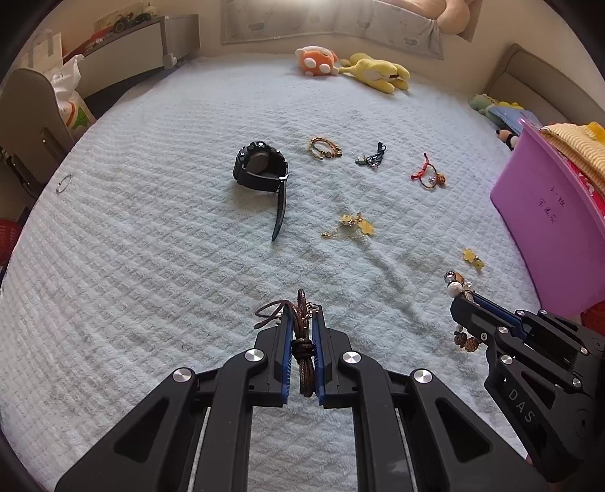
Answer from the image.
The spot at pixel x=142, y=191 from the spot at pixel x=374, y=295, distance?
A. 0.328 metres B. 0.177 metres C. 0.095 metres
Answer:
A
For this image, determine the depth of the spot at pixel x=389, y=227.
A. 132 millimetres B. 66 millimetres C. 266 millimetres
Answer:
C
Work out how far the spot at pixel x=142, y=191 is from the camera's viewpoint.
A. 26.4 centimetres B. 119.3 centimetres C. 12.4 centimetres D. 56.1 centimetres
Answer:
A
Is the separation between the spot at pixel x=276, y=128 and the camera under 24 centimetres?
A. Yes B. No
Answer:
B
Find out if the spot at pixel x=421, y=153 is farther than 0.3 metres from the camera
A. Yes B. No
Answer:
A
